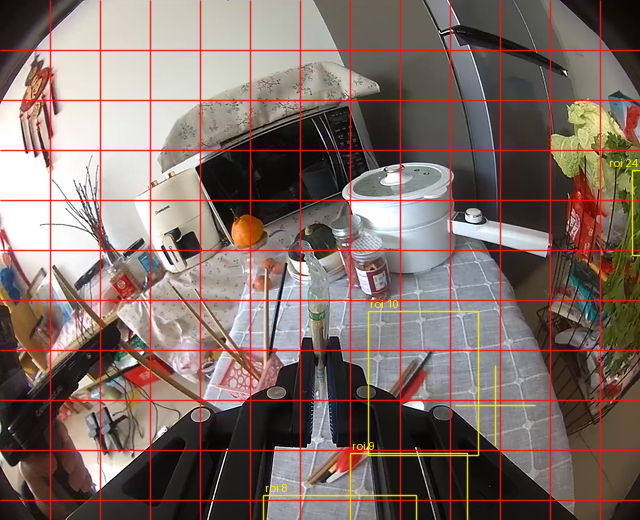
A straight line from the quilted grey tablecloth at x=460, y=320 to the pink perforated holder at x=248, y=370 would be 35.1 cm long.
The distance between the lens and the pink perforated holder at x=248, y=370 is 34.7 cm.
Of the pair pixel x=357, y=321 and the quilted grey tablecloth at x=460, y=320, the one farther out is pixel x=357, y=321.
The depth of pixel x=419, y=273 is 48.5 cm.
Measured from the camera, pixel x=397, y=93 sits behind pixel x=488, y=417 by 33.6 cm.
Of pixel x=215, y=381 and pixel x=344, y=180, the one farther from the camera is pixel x=344, y=180.
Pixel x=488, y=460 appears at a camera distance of 4.3 cm.
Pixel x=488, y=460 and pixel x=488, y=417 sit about 28.1 cm from each other.
